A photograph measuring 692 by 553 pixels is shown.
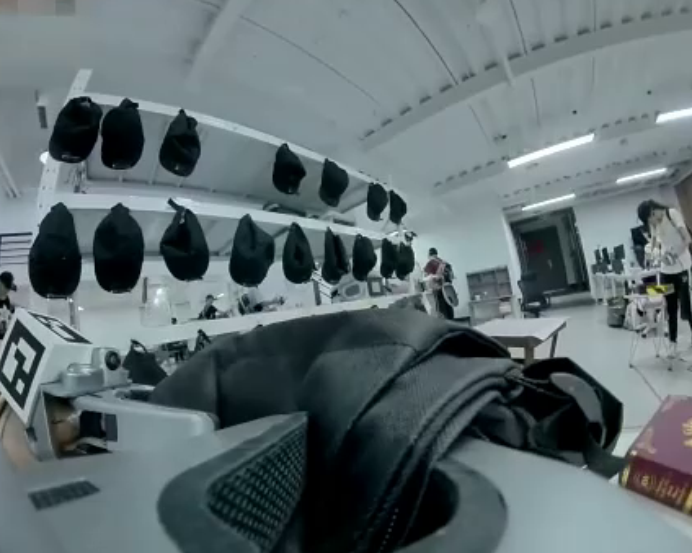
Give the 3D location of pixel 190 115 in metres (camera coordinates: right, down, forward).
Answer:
(-0.611, -0.655, 0.790)

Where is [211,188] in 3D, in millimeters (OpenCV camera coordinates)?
(-819, -551, 1360)

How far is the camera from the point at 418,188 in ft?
13.514

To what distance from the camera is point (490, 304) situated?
4246 mm

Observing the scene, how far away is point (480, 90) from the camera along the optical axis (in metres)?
1.823

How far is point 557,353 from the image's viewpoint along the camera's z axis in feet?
7.874

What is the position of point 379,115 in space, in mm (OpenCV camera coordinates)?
(356, -1699, 2347)

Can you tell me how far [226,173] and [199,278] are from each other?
0.804m

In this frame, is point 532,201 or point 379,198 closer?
point 379,198

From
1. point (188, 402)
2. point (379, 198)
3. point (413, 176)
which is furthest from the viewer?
point (413, 176)

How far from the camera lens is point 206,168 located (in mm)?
1159

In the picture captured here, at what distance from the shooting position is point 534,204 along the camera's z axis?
4.168 metres

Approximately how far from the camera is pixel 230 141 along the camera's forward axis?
3.304 ft

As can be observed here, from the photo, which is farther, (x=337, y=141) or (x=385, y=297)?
(x=337, y=141)

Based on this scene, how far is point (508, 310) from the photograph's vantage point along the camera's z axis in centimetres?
402.1

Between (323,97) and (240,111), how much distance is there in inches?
30.27

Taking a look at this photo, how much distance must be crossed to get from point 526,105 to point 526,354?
9.147ft

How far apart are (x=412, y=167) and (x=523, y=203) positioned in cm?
268.5

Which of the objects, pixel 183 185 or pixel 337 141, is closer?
pixel 183 185

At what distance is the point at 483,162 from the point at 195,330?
4.348 m

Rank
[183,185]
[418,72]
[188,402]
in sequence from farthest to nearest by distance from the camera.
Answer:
[418,72] → [183,185] → [188,402]

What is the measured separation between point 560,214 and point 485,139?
2.771m

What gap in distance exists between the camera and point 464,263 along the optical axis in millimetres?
4589
